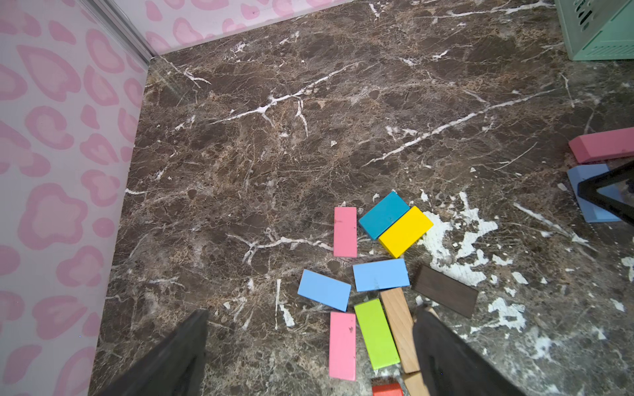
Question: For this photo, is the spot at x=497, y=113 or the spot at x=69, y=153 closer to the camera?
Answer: Looks like the spot at x=497, y=113.

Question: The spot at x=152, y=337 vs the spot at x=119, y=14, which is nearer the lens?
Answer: The spot at x=152, y=337 sits closer.

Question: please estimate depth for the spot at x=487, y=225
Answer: The camera is 26.8 cm from the spot at x=487, y=225.

